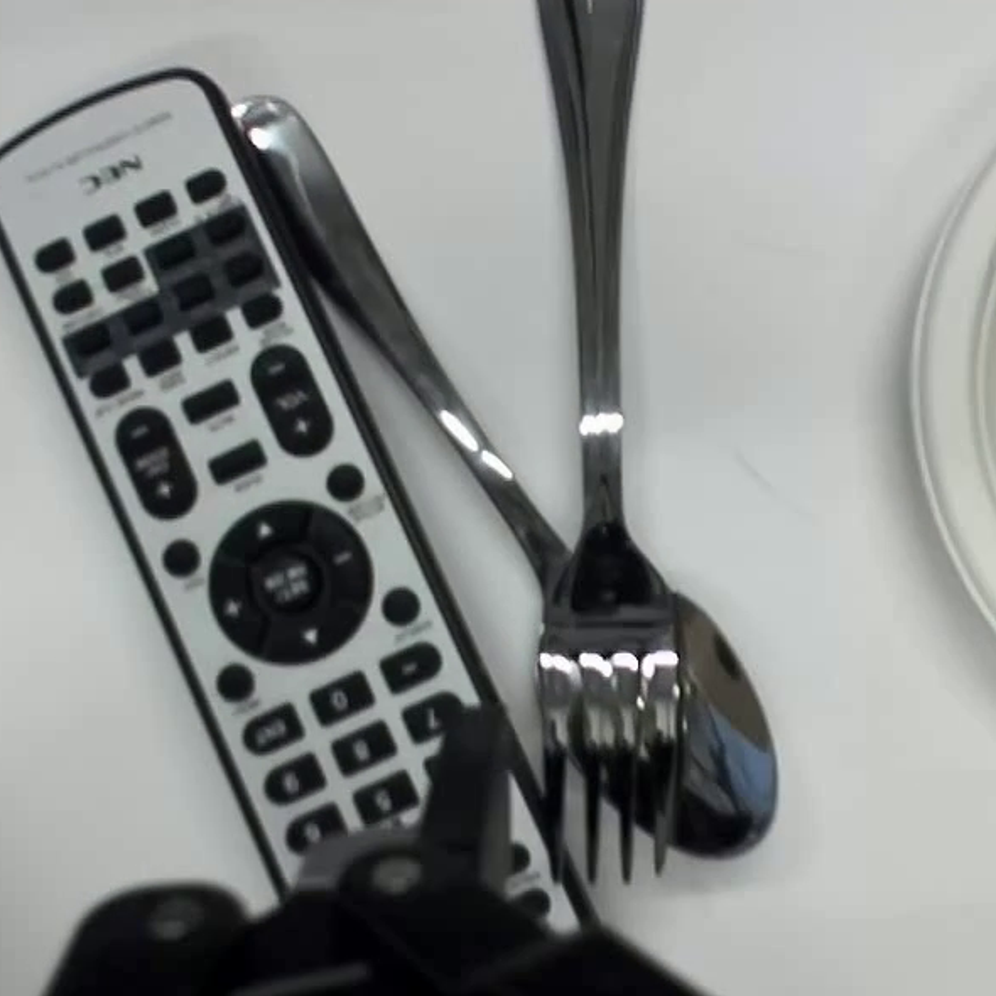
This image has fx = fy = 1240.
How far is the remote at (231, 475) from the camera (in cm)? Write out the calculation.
Physical size ≈ 5.0 cm
Opposite edges: (120, 524), (368, 416)
Size in pixels = √((368 − 120)² + (524 − 416)²) = 270 px
Depth = focal length × physical size ÷ size in pixels = 1240 × 5.0 ÷ 270 = 23.0 cm
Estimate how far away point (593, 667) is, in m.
0.22
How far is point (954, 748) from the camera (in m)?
0.24
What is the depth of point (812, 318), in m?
0.24
